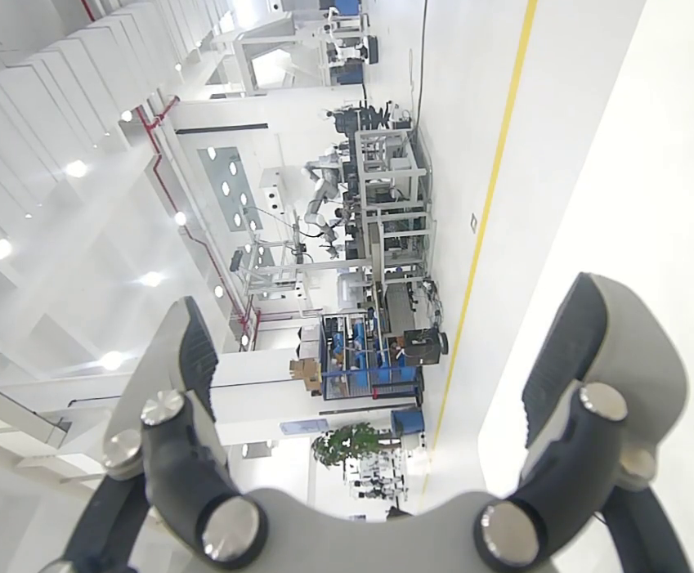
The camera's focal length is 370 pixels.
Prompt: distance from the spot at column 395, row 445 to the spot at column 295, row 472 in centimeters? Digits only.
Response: 244

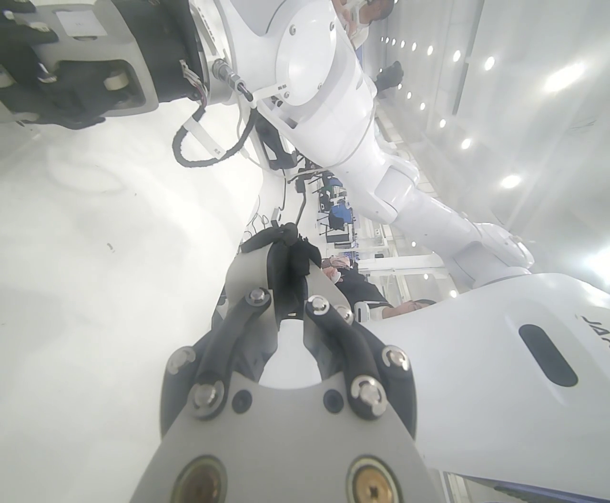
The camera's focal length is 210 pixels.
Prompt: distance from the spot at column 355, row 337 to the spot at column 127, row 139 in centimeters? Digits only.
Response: 36

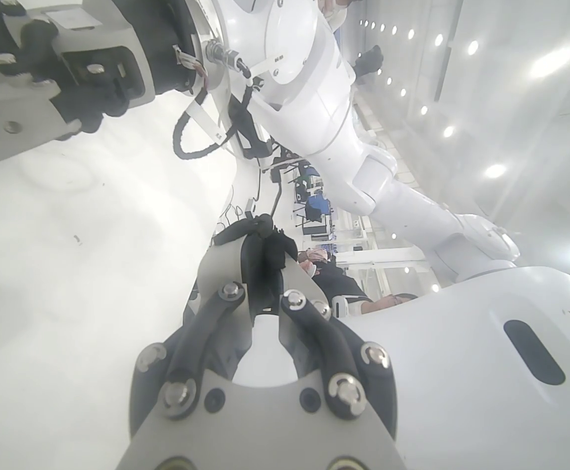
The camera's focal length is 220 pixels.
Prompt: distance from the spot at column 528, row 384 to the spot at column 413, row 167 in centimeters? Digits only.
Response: 574

